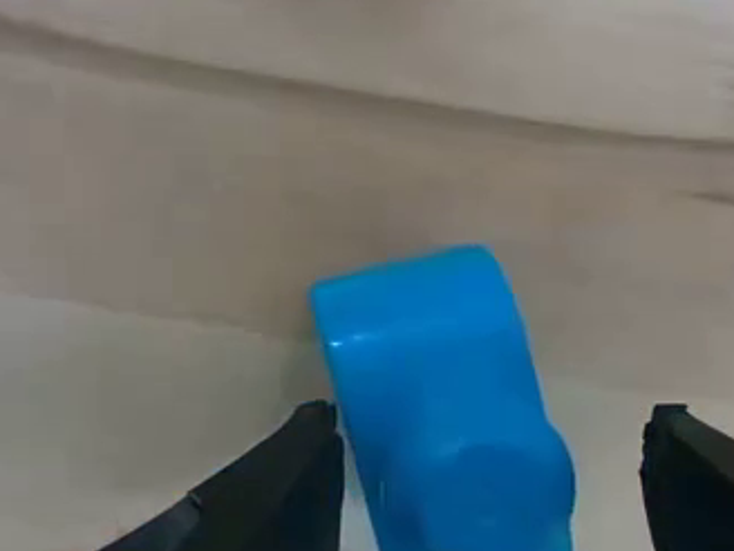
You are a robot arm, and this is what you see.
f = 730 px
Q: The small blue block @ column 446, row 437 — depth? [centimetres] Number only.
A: 10.8
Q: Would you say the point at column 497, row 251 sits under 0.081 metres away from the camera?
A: no
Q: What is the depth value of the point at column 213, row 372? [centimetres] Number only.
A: 14.5
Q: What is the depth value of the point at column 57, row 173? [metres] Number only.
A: 0.142
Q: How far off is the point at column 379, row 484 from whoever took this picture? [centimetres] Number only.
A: 11.5
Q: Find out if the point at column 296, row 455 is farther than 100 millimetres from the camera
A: no
